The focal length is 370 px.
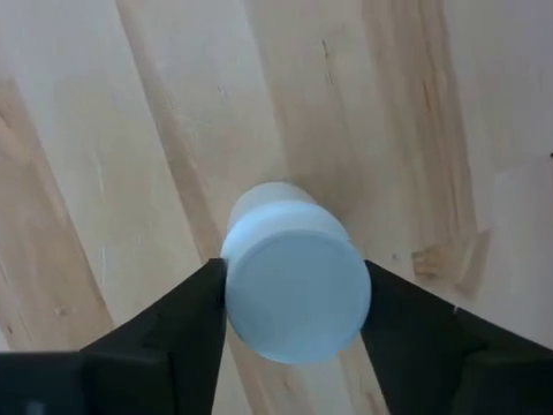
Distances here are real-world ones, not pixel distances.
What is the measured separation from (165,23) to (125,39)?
1.6 centimetres

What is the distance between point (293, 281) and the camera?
0.289ft

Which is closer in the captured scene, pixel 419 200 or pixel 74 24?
pixel 74 24

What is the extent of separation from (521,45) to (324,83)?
8.7cm

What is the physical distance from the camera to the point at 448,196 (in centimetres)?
17.0

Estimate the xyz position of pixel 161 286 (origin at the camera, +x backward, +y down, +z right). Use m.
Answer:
(-0.155, 0.033, -0.049)

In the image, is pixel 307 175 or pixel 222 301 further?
pixel 307 175

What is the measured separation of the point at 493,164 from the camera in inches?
6.71

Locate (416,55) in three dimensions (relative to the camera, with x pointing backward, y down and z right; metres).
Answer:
(-0.155, -0.062, 0.057)

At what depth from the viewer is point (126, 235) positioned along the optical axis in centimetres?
14.9

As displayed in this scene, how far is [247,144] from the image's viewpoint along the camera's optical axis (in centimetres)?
15.1

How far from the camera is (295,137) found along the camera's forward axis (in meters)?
0.15

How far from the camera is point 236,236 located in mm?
103

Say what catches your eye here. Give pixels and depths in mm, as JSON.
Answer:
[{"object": "pill bottle", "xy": [295, 276], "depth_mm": 88}]

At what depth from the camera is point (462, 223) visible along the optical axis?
6.83 inches

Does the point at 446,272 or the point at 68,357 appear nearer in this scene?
the point at 68,357

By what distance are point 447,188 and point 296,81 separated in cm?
8.2

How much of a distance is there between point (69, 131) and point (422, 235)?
0.15 meters
